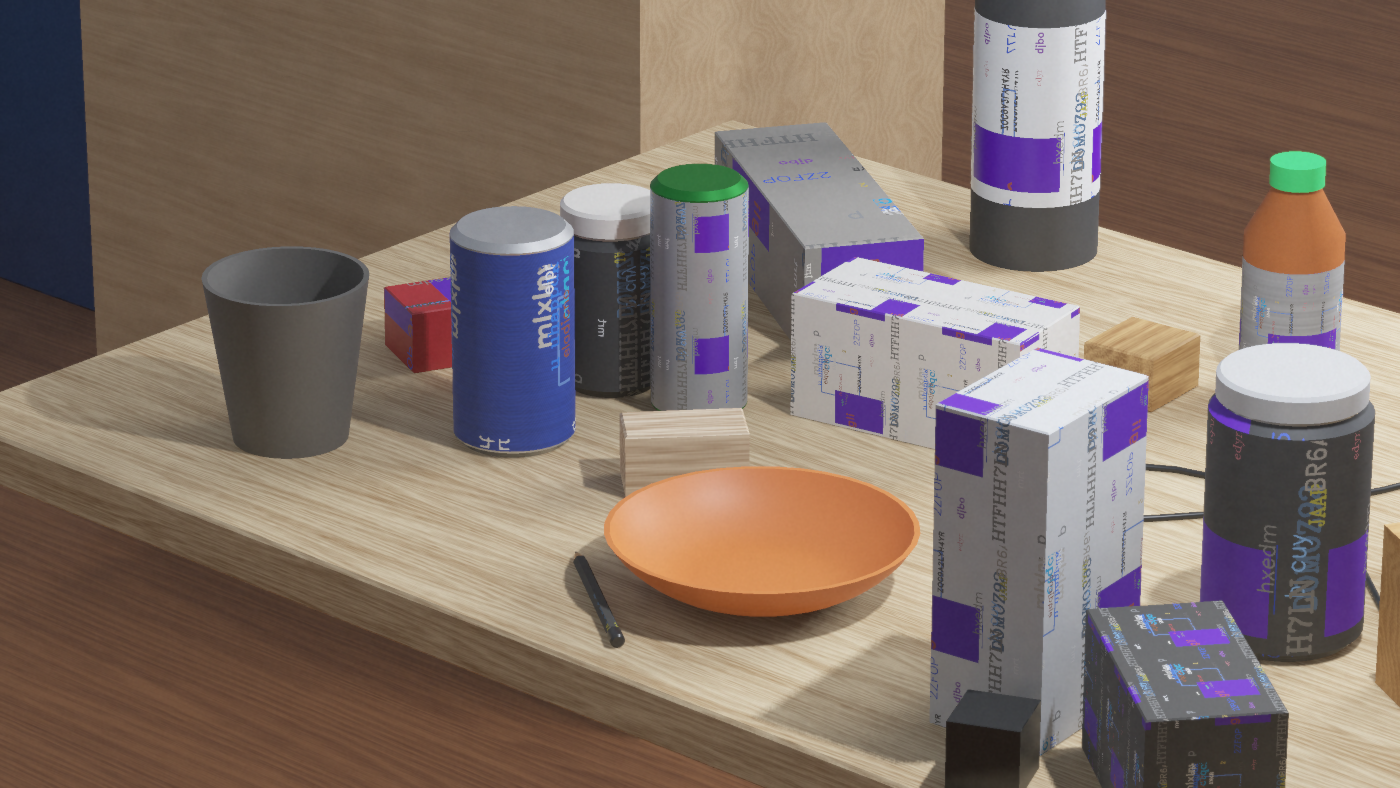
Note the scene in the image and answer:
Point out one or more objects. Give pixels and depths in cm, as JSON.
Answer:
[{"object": "block", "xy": [680, 444], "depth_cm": 263.4}]

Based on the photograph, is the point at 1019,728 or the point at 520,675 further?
the point at 520,675

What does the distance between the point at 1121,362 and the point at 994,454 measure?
1.462 feet

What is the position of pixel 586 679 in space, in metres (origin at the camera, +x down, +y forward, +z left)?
(0.140, 2.457, 0.055)

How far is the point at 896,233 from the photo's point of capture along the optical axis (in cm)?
282.0

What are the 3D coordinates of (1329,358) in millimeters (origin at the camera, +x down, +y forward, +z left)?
(-17, 2450, -307)

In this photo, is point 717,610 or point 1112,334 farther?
point 1112,334

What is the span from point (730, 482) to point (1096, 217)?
455 millimetres

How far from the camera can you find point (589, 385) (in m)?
2.765

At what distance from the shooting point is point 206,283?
2.675 m

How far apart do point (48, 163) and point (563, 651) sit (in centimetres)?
215.8

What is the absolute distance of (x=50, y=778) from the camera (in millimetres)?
3687

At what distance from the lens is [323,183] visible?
3.807m

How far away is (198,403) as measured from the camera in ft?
9.069

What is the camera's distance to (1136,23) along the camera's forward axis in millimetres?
5340

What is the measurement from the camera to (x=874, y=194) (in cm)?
287.9

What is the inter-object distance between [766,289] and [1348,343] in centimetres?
33.4

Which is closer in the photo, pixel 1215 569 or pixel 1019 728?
pixel 1019 728
